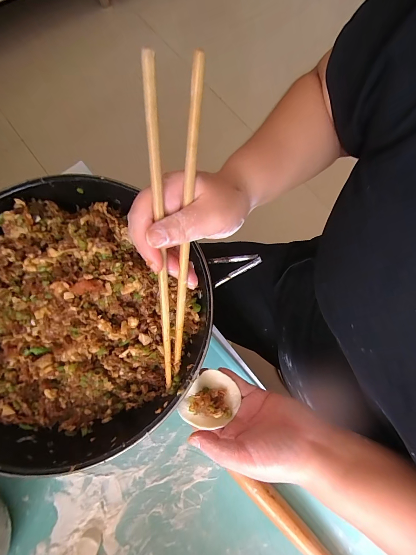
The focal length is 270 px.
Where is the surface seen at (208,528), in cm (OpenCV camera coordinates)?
(0.1, 29.8, 28.5)

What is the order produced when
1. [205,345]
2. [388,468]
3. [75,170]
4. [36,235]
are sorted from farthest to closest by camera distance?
[75,170] → [36,235] → [205,345] → [388,468]

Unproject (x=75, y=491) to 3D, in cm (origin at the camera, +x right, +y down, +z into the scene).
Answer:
(-15.7, 26.3, 32.0)

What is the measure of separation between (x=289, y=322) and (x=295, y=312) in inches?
0.67

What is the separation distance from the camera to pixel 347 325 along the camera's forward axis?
0.188m

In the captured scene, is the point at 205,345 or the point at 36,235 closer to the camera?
the point at 205,345

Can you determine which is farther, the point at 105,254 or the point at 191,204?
the point at 105,254

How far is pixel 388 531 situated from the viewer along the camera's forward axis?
157 millimetres

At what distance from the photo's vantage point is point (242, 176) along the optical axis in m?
0.244

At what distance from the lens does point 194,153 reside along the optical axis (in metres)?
0.195

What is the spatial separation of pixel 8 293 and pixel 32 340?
0.198 feet

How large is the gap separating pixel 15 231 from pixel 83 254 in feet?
0.298

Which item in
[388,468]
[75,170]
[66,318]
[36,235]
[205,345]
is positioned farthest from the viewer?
[75,170]

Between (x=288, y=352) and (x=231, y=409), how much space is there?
4.62 inches

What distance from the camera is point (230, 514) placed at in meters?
0.286

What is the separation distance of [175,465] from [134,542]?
0.090 metres

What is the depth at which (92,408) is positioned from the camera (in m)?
0.315

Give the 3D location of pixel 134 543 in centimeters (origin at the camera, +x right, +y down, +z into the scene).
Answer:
(-8.3, 31.1, 29.1)

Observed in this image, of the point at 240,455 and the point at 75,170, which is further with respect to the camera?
the point at 75,170

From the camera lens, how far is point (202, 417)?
0.259m

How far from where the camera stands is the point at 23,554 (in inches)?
11.96

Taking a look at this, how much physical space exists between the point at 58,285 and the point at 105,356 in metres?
0.092

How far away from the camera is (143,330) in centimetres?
31.7
